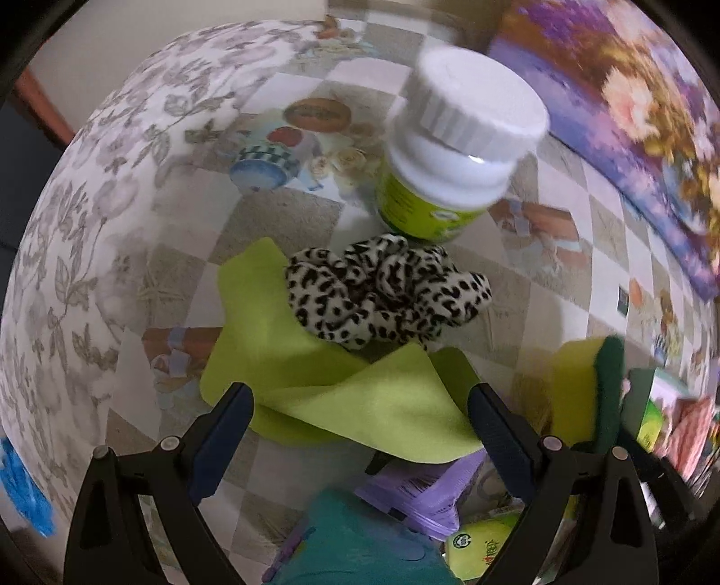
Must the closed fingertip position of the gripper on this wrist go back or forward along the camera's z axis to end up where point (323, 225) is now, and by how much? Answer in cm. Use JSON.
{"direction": "forward", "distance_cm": 2.5}

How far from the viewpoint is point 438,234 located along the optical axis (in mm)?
127

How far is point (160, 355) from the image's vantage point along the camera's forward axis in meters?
0.136

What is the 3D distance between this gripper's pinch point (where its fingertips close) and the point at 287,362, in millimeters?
37

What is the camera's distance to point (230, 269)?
144 millimetres

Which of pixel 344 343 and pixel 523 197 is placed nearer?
pixel 344 343

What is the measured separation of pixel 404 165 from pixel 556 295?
0.146 meters

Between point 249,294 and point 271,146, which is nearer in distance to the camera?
point 249,294

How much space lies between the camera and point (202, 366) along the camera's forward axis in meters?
0.137

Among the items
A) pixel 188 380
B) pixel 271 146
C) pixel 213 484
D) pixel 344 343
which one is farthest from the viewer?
pixel 271 146

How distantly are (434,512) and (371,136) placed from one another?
22.9 centimetres

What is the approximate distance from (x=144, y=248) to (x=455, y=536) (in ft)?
0.884

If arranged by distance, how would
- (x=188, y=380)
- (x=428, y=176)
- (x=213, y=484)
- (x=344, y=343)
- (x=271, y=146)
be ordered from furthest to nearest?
1. (x=271, y=146)
2. (x=188, y=380)
3. (x=344, y=343)
4. (x=428, y=176)
5. (x=213, y=484)

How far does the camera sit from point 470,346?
150 mm

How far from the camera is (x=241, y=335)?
13.8cm

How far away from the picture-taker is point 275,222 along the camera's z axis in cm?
15.4

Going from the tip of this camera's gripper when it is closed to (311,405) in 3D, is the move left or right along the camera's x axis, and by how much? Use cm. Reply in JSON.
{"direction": "left", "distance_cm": 1.8}

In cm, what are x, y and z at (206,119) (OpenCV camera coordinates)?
(-12.8, -16.0, 16.5)

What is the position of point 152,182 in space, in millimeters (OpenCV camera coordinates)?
(-160, -98, 153)

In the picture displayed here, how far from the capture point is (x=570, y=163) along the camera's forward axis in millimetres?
182

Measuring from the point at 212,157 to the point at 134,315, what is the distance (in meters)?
0.123

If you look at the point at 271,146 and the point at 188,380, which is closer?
the point at 188,380

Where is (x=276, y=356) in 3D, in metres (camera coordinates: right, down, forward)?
(-0.042, 0.024, 0.136)

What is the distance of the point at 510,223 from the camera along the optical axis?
165 millimetres

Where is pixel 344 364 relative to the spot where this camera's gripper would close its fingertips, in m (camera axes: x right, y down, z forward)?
(-0.007, -0.008, 0.003)

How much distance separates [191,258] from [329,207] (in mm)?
92

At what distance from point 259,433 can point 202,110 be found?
0.848 ft
